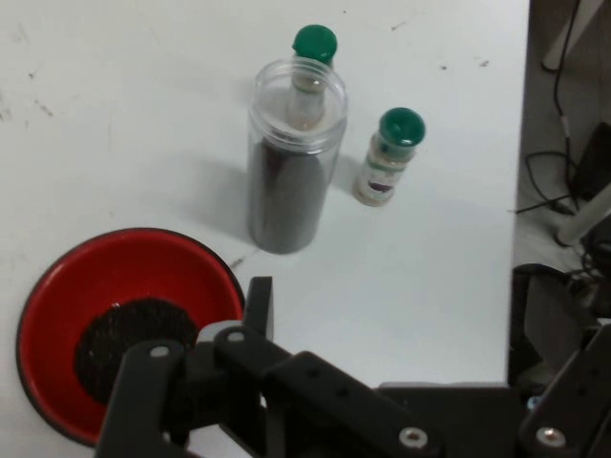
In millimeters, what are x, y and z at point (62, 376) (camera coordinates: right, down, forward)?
(-173, 105, 413)

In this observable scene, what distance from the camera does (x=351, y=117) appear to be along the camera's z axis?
0.568 metres

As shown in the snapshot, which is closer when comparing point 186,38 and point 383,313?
point 383,313

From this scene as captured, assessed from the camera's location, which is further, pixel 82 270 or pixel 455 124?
pixel 455 124

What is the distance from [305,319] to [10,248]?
0.821 ft

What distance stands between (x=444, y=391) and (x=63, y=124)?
502 millimetres

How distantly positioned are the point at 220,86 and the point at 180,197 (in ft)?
0.414

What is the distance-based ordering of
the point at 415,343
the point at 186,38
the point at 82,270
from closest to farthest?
the point at 82,270 → the point at 415,343 → the point at 186,38

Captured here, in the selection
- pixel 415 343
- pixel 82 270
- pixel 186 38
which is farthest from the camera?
pixel 186 38

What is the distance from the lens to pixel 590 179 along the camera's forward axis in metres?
1.194

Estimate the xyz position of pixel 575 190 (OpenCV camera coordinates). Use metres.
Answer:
(0.555, -0.079, 1.204)

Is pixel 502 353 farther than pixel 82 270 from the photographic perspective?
Yes

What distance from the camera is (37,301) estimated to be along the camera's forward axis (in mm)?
403

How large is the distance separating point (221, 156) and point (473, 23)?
320 millimetres

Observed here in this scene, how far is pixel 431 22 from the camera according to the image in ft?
2.068

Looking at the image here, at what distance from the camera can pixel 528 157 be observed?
123.3 centimetres

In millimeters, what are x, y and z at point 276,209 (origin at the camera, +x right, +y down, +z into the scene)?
(-22, -14, 429)

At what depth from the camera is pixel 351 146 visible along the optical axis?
0.555m

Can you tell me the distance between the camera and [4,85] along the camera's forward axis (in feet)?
1.781

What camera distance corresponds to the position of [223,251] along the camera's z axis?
49.8cm

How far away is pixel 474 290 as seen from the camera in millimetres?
506

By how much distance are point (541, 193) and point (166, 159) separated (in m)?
0.909

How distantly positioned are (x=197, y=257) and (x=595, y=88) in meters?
1.212
